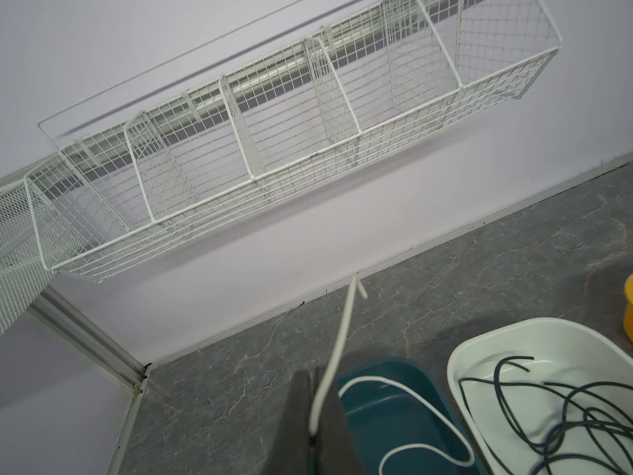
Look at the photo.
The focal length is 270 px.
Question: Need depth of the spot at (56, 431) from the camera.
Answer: 40.6 centimeters.

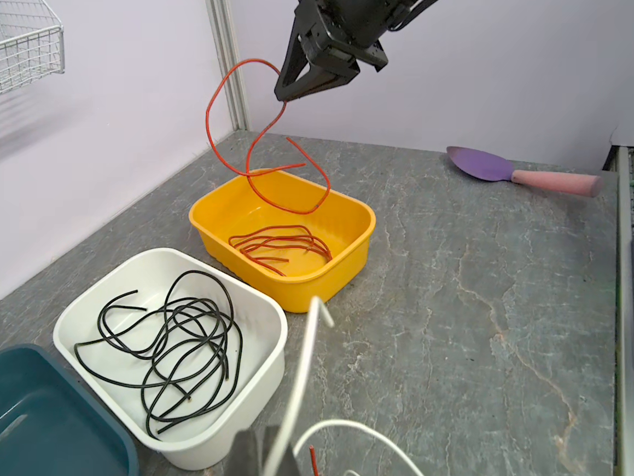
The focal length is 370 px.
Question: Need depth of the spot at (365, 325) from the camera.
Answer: 42.1 centimeters.

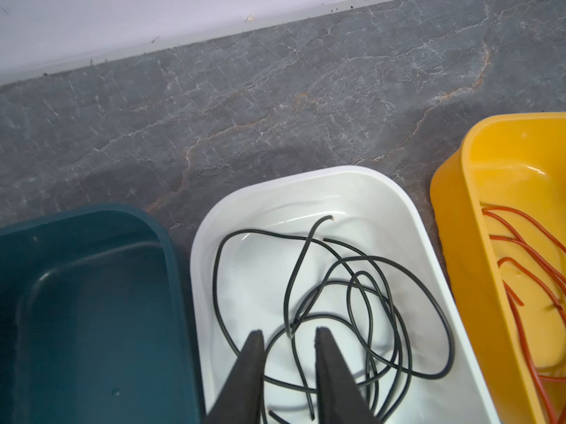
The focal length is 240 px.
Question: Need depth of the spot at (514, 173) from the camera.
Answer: 25.0 centimeters.

